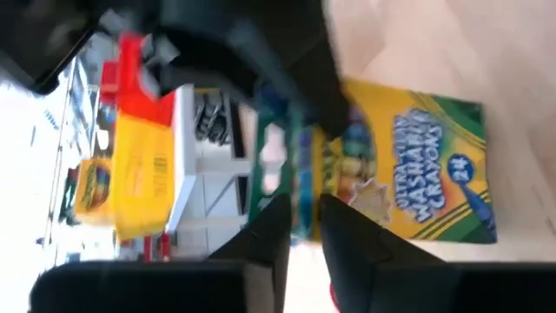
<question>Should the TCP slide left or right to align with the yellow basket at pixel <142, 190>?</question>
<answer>left</answer>
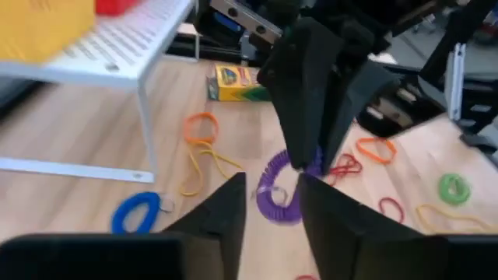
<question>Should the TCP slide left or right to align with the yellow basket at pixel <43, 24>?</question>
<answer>left</answer>
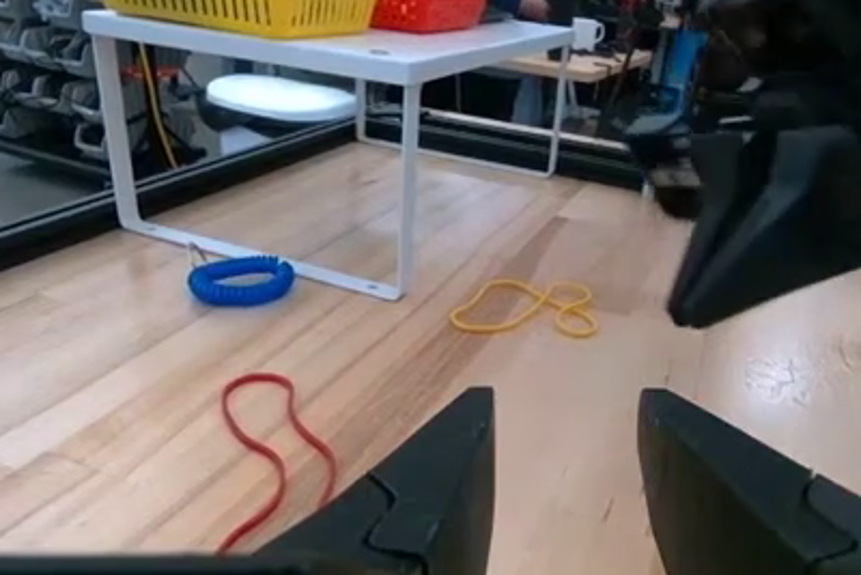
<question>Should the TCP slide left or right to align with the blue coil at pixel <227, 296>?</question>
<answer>left</answer>
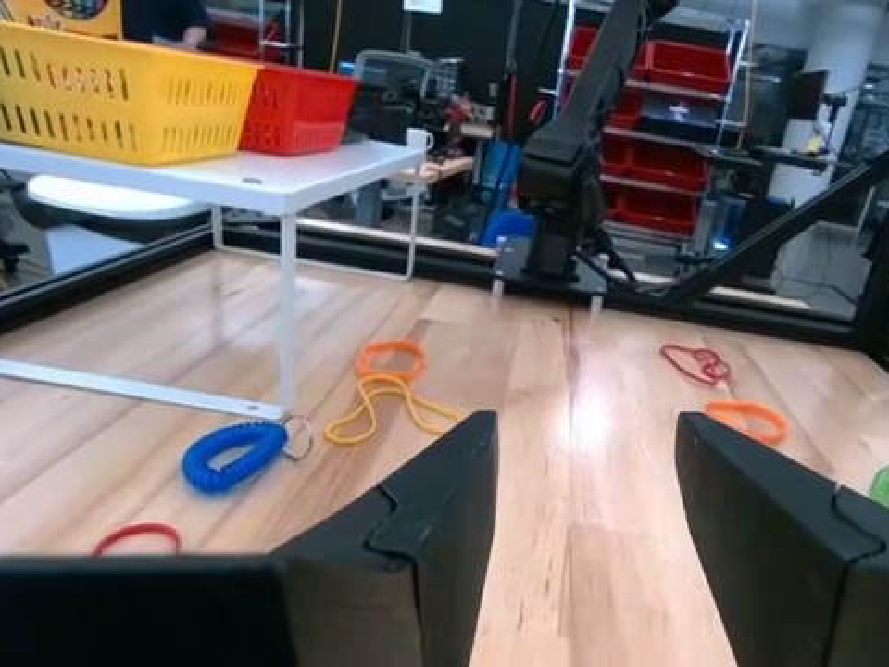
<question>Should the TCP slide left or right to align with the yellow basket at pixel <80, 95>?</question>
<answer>left</answer>
